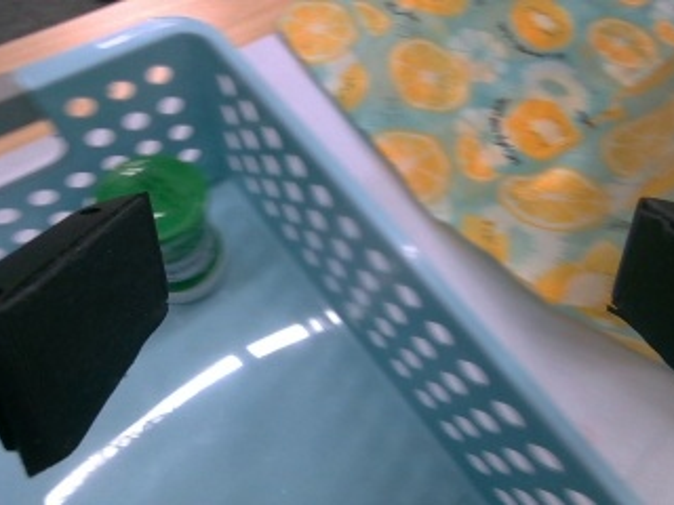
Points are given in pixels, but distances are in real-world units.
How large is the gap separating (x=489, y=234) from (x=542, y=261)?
1.10 inches

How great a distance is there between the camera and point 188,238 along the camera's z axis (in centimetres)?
17.1

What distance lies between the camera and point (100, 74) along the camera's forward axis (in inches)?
6.37

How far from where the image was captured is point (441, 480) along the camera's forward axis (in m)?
0.18

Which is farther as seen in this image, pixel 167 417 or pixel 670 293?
pixel 167 417

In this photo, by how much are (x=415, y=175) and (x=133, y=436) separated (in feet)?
0.57

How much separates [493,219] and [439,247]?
0.103ft

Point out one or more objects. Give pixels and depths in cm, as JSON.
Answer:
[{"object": "green-capped bottle", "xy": [169, 226], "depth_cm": 16.2}]

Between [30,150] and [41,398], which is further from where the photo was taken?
[30,150]

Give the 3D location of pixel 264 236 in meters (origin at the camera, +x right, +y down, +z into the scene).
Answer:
(-0.035, -0.008, 0.224)

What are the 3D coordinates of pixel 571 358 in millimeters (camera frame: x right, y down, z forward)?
(111, 50, 211)

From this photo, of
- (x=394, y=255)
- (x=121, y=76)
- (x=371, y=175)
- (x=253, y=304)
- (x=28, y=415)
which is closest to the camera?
(x=28, y=415)

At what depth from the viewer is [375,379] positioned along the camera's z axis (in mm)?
199

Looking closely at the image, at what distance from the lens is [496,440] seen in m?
0.15

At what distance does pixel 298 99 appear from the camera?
0.27 m

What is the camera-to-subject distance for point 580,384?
0.676 ft

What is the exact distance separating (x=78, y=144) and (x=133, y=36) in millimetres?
45

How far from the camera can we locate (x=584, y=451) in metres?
0.12
